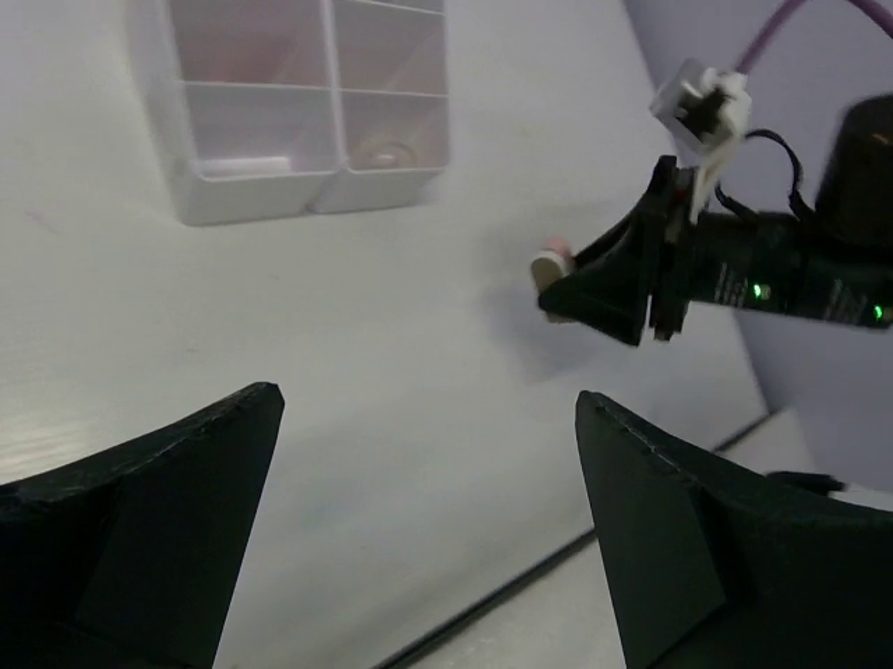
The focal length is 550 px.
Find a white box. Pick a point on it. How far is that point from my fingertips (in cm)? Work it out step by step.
Where the fingertips would meet: pixel (424, 400), depth ≈ 14.9 cm
White box: pixel (289, 105), depth ≈ 34.7 cm
Forward = object depth − fingertip depth = 34.7 − 14.9 = 19.8 cm
Right of the fingertips ≈ -9.4 cm
Down from the fingertips ≈ -16.6 cm
Straight-line distance = √(forward² + right² + down²) = √(19.8² + (-9.4)² + (-16.6)²) = 27.5 cm
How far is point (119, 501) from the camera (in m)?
0.079
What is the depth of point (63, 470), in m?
0.087
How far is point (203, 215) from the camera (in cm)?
35.5
